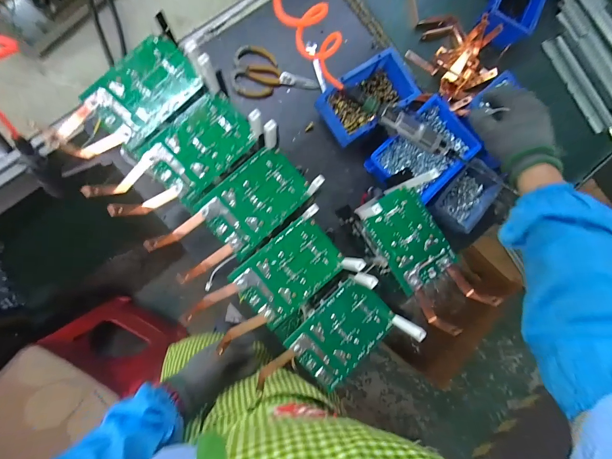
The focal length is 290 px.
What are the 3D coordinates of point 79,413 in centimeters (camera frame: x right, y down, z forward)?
(-57.3, 46.6, 74.5)

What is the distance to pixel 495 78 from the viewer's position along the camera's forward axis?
0.60 metres

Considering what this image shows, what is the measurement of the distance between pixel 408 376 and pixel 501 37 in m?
1.29

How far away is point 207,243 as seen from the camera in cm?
58.5

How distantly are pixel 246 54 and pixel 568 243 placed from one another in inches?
24.73

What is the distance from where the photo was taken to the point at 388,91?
61.9 cm

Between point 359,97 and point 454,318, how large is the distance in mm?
1003

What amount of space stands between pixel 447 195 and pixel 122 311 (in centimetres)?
118.2

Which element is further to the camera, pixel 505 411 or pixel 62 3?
pixel 505 411

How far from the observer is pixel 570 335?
0.28m

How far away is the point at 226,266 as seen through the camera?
0.57 meters

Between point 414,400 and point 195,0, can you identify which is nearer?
point 195,0

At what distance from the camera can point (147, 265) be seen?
48.97 inches

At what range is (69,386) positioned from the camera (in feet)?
2.47

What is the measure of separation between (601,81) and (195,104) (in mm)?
896

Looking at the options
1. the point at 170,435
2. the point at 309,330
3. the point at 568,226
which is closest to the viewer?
the point at 568,226

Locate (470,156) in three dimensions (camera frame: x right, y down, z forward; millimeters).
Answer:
(339, -150, 604)

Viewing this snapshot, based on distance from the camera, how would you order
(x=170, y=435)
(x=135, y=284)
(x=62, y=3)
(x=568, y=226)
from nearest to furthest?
(x=568, y=226)
(x=170, y=435)
(x=62, y=3)
(x=135, y=284)

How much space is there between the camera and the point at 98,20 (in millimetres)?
551

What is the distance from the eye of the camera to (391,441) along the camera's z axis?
0.24 metres

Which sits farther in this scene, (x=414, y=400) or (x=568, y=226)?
(x=414, y=400)

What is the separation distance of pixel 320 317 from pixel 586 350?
31.7cm

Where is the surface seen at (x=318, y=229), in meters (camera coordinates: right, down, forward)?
(0.021, 0.000, 0.492)
